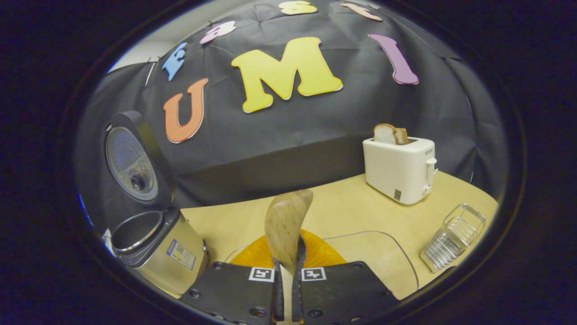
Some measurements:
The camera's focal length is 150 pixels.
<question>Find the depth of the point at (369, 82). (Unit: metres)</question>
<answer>0.340 m</answer>
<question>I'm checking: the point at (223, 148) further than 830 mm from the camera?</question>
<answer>no</answer>
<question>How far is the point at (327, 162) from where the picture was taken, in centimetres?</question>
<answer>48.8 cm</answer>
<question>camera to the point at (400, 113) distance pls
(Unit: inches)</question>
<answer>14.4 in</answer>
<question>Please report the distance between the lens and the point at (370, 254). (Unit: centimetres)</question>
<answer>18.2 cm</answer>
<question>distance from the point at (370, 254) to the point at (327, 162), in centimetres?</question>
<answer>36.5 cm</answer>
